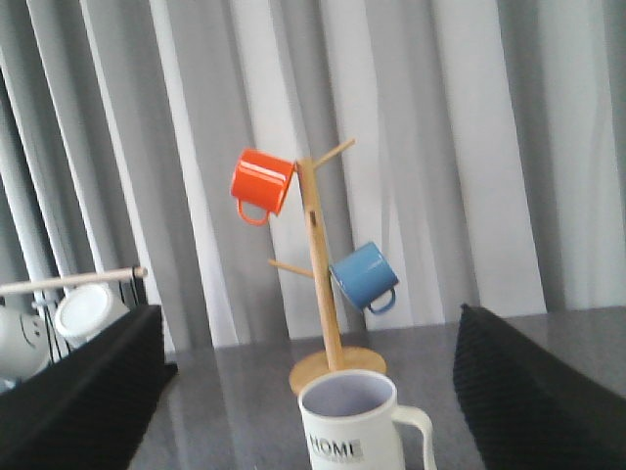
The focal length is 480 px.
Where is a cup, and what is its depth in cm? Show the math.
Position in the image: (364, 274)
Endpoints: (346, 296), (391, 267)
Size in the image = sqrt((391 - 346)^2 + (296 - 267)^2) = 54 px
Real size: about 6.9 cm
Depth = focal length * real size / size in the image = 480 * 6.9 / 54 = 61.3 cm
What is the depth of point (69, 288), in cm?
71.4
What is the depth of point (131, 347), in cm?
9.5
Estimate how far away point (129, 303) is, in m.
0.73
